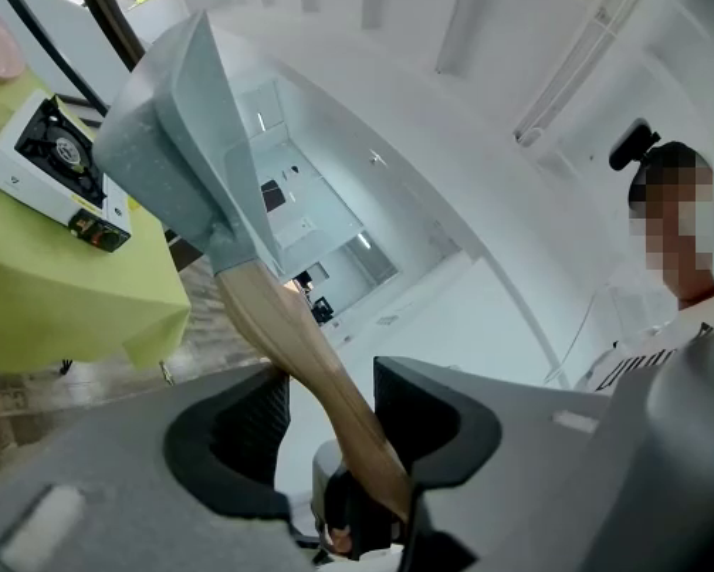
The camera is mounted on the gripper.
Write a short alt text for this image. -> A gripper holding a wooden-handled tool near a table with a portable stove.
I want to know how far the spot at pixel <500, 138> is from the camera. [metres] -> about 1.64 m
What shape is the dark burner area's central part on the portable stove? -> Round
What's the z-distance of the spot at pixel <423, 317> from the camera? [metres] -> about 1.33 m
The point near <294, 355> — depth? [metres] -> about 0.08 m
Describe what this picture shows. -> A gripper with black-padded jaws holds a wooden-handled tool with a wide grey-blue head in a white room, with a portable stove on a yellow-green covered table at the left and a person with a blurred face at the right.
